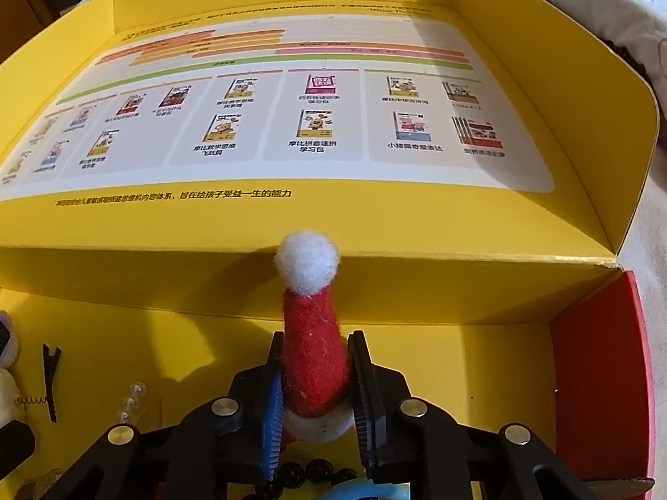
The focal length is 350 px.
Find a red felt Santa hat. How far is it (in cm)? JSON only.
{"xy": [315, 357], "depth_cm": 9.1}
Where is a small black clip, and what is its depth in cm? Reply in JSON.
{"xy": [51, 360], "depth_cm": 13.1}
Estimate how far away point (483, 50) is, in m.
0.17
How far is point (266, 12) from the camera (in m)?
0.21
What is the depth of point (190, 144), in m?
0.12
